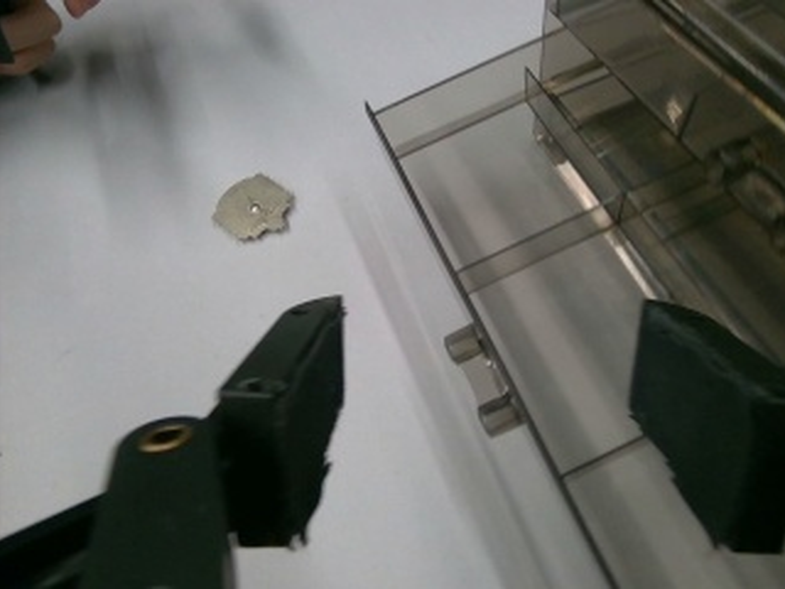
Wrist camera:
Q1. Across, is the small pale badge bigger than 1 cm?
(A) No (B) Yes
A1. B

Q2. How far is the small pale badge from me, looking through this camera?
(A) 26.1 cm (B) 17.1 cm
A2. A

